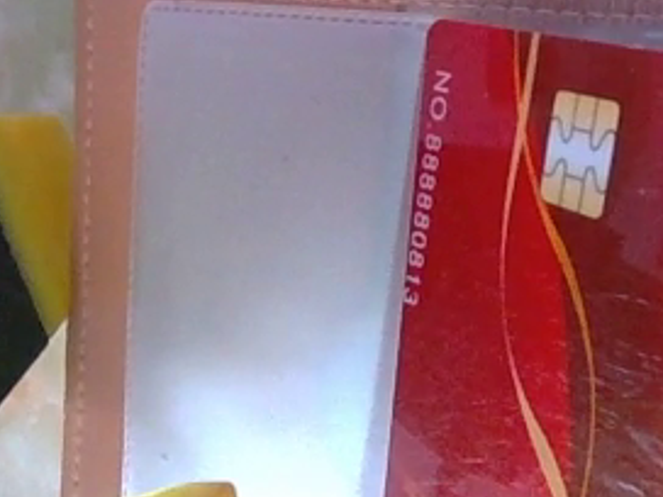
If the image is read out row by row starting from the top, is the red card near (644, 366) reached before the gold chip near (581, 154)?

no

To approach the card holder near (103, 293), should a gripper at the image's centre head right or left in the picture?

left

